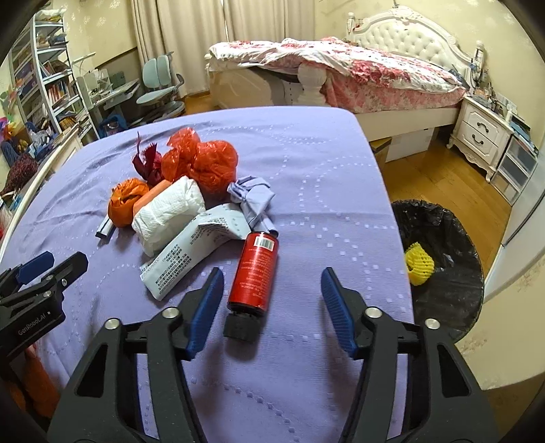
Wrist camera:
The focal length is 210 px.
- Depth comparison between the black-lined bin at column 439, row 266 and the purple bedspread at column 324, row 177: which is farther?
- the black-lined bin
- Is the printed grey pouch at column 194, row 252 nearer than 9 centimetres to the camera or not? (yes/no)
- no
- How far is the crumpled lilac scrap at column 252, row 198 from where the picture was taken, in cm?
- 16.0 centimetres
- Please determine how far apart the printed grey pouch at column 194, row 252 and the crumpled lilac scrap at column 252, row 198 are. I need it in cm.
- 5.9 centimetres
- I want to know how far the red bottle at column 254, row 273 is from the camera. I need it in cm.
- 12.2 centimetres
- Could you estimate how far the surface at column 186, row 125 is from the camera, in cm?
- 31.5 centimetres
